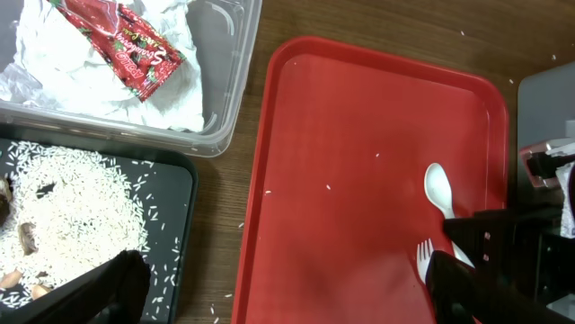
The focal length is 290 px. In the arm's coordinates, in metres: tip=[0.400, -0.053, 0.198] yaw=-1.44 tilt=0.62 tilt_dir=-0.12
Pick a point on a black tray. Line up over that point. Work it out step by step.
Black tray: at (171, 184)
Going straight down, the gripper lands at: (250, 225)
Error right in the image ≈ -0.078 m
Error up in the image ≈ 0.037 m
Image right, in the arm's axes = (cos(yaw), sin(yaw)) = (cos(-1.44), sin(-1.44)) = (0.130, -0.991)
Image up, in the arm's axes = (-sin(yaw), cos(yaw)) = (0.991, 0.130)
Move = error right × image right + error up × image up = -0.078 × (0.130, -0.991) + 0.037 × (0.991, 0.130) = (0.027, 0.082) m
New position = tip + move = (0.400, -0.053) + (0.027, 0.082) = (0.427, 0.029) m
Length of the move = √(0.027² + 0.082²) = 0.086 m
Already lined up (within 0.02 m)? 0.086 ≥ 0.02, so no
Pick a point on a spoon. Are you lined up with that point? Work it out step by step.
Spoon: at (436, 184)
Going straight down, the gripper lands at: (250, 225)
Error right in the image ≈ 0.208 m
Error up in the image ≈ 0.045 m
Image right, in the arm's axes = (cos(yaw), sin(yaw)) = (cos(-1.44), sin(-1.44)) = (0.130, -0.991)
Image up, in the arm's axes = (-sin(yaw), cos(yaw)) = (0.991, 0.130)
Move = error right × image right + error up × image up = 0.208 × (0.130, -0.991) + 0.045 × (0.991, 0.130) = (0.072, -0.200) m
New position = tip + move = (0.400, -0.053) + (0.072, -0.200) = (0.472, -0.253) m
Length of the move = √(0.072² + (-0.200)²) = 0.213 m
Lined up (within 0.02 m)? 0.213 ≥ 0.02, so no
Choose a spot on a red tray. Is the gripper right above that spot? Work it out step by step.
Red tray: at (360, 103)
Going straight down, the gripper lands at: (250, 225)
Error right in the image ≈ 0.122 m
Error up in the image ≈ 0.136 m
Image right, in the arm's axes = (cos(yaw), sin(yaw)) = (cos(-1.44), sin(-1.44)) = (0.130, -0.991)
Image up, in the arm's axes = (-sin(yaw), cos(yaw)) = (0.991, 0.130)
Move = error right × image right + error up × image up = 0.122 × (0.130, -0.991) + 0.136 × (0.991, 0.130) = (0.151, -0.103) m
New position = tip + move = (0.400, -0.053) + (0.151, -0.103) = (0.551, -0.156) m
Length of the move = √(0.151² + (-0.103)²) = 0.183 m
Lined up (within 0.02 m)? 0.183 ≥ 0.02, so no
